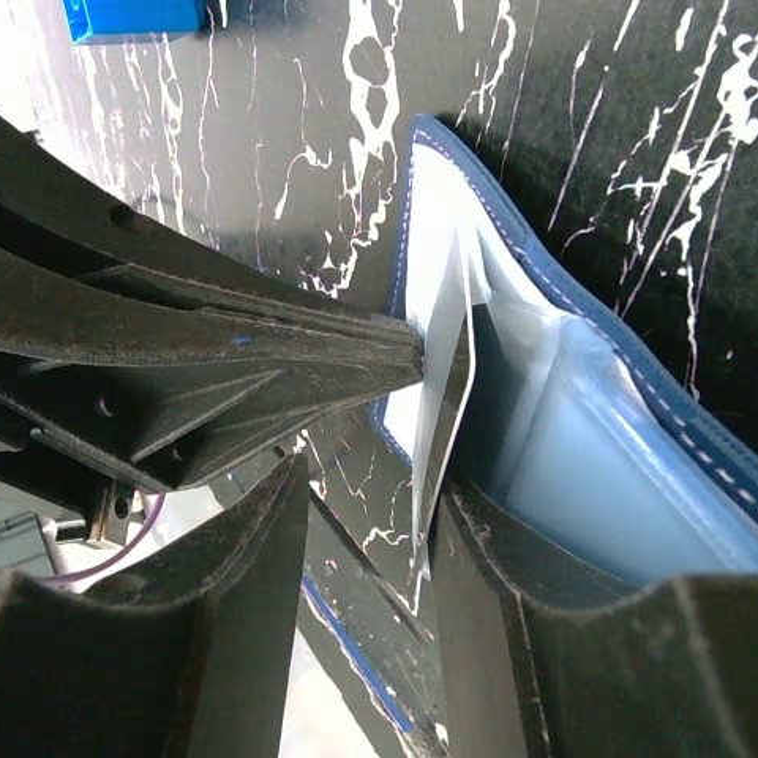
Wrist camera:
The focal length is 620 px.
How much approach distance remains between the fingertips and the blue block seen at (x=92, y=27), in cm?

about 14.2 centimeters

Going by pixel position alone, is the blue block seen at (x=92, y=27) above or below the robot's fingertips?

above

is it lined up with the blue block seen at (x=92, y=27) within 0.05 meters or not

no

